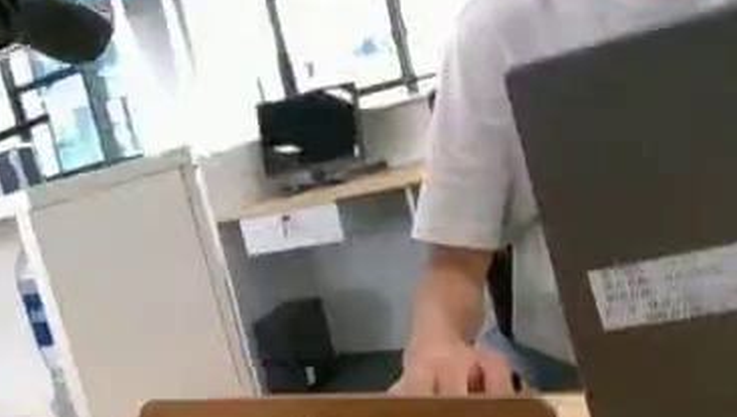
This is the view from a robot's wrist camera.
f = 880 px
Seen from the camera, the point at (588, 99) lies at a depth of 38.0 centimeters.
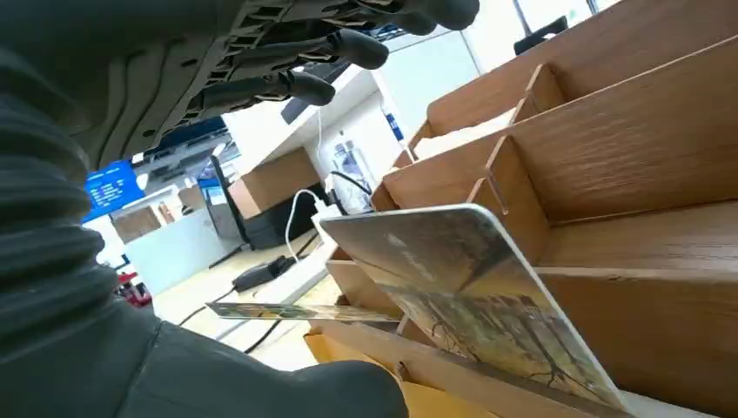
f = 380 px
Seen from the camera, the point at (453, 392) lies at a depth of 11.3 centimeters.
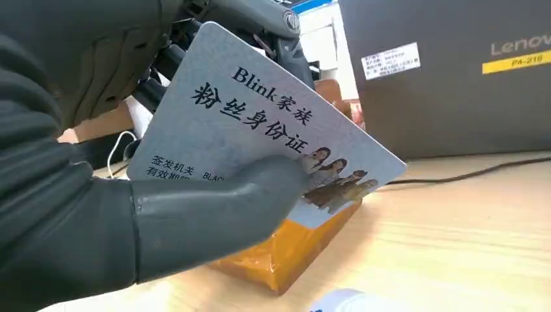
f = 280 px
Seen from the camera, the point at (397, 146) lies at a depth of 41.4 centimeters.
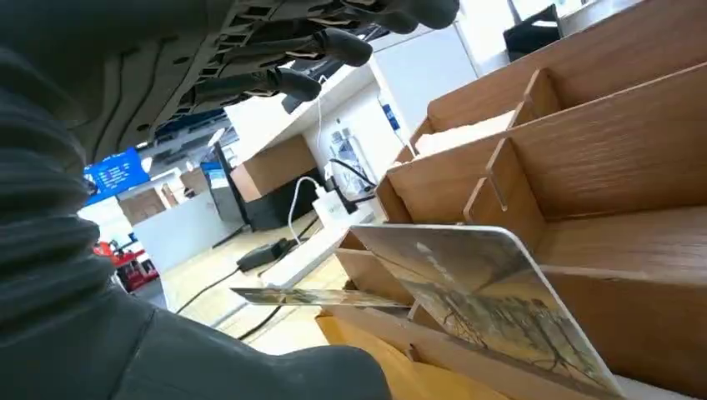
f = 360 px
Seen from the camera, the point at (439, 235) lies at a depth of 7.4 centimeters.
